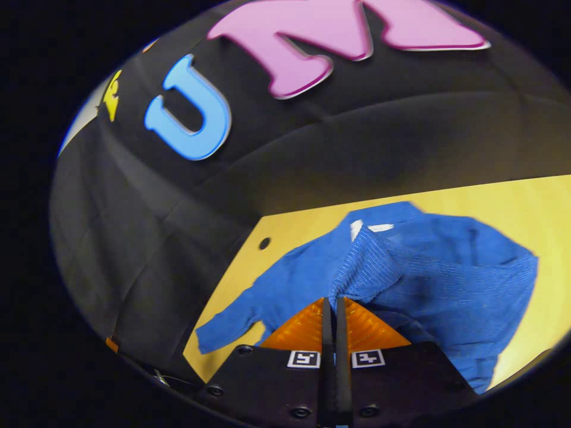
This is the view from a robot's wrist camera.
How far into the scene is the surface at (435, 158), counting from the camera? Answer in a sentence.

That's 28.5cm.

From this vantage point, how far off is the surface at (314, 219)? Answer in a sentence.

The camera is 53.7cm from the surface at (314, 219).

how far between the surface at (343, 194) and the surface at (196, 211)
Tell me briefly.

Just about 54.5cm.

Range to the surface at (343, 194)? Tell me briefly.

Roughly 48.6cm.

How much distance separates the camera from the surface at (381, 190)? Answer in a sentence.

I'd say 42.0cm.

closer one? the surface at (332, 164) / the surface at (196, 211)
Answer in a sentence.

The surface at (332, 164) is the nearer one.

